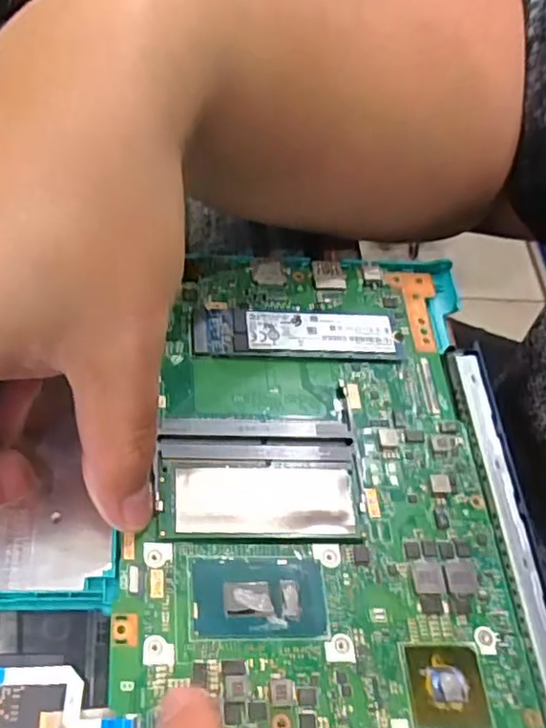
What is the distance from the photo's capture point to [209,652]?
17.6 cm

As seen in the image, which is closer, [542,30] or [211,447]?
[211,447]

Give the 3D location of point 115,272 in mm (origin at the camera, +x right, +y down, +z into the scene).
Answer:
(-39, -22, 150)

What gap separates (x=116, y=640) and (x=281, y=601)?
0.172 ft

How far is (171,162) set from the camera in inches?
6.34

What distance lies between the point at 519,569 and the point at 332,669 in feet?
0.244

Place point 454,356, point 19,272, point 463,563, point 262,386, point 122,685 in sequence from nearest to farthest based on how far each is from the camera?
point 19,272, point 122,685, point 463,563, point 262,386, point 454,356

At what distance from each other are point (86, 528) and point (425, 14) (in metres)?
0.219

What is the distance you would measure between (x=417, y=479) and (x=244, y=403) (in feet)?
0.221

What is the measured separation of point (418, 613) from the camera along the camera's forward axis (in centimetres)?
19.8

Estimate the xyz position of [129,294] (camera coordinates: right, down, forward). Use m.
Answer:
(-0.037, -0.017, 0.154)

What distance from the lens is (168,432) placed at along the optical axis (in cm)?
21.0

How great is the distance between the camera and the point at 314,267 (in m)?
0.271

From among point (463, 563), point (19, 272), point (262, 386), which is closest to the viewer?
point (19, 272)

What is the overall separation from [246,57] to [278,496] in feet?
0.435

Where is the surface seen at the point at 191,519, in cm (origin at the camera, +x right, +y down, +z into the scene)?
(-2.7, 5.1, 19.6)

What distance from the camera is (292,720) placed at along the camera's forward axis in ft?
0.560

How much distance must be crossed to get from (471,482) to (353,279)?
9.7 centimetres

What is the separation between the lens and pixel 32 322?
143 mm

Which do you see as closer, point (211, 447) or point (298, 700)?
point (298, 700)

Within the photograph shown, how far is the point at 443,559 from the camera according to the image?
210 mm

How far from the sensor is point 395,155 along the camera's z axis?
241 millimetres

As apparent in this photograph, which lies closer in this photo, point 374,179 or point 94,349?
point 94,349
